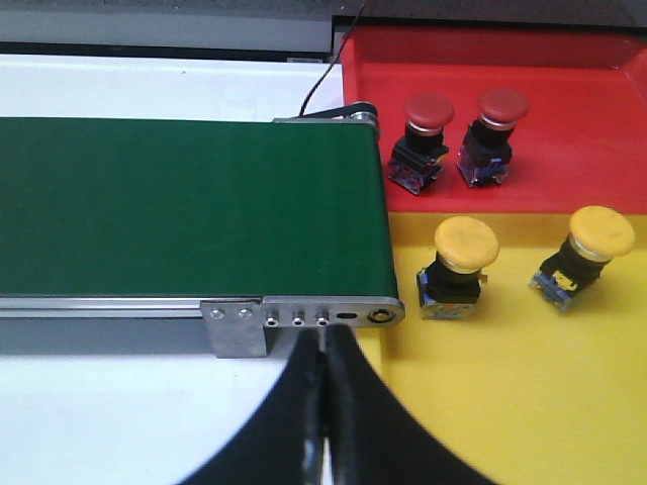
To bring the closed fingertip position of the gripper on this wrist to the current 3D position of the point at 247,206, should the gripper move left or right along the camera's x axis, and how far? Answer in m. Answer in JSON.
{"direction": "left", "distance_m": 0.052}

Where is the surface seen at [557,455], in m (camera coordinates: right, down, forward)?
(0.135, 0.130, 0.291)

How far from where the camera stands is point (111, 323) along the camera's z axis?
34.0 centimetres

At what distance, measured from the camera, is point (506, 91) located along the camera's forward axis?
381 millimetres

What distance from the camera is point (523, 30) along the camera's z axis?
0.516 meters

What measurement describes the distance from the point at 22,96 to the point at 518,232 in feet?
1.579

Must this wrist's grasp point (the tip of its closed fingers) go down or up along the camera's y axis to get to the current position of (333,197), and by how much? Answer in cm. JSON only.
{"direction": "up", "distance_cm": 5.4}

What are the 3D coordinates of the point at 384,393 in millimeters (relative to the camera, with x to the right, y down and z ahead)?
(10, 27, 83)

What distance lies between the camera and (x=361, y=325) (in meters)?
0.291

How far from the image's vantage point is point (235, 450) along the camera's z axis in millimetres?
68

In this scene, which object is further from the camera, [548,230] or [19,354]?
[548,230]

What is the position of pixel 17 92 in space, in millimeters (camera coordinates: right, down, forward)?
(-309, -140, 499)

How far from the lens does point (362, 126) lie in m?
0.368

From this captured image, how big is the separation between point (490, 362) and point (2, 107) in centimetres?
49.3

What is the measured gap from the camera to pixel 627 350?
33.5cm

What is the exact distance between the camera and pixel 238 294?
0.904 feet

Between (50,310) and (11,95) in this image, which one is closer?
(50,310)

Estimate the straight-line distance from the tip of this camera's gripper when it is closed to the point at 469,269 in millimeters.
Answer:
189

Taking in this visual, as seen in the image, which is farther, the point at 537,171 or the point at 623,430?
the point at 537,171

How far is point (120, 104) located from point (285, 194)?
260 millimetres

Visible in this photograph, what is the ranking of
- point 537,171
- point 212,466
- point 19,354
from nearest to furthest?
point 212,466 → point 19,354 → point 537,171

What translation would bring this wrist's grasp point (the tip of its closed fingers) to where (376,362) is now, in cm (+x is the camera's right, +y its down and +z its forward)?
(2.9, 4.7, 18.1)

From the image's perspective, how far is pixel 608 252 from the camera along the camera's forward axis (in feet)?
0.966

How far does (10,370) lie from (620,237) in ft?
1.270

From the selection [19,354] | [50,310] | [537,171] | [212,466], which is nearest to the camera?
[212,466]

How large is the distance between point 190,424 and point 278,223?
13.3 centimetres

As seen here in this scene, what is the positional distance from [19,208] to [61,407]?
0.125 meters
